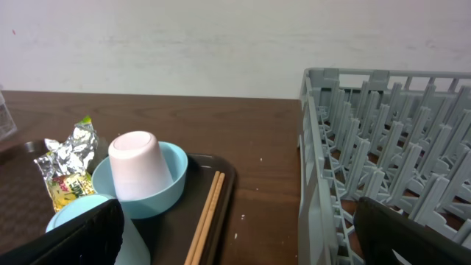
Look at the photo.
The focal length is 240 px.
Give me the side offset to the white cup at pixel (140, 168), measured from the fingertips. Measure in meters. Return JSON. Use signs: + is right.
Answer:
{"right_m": -0.108}
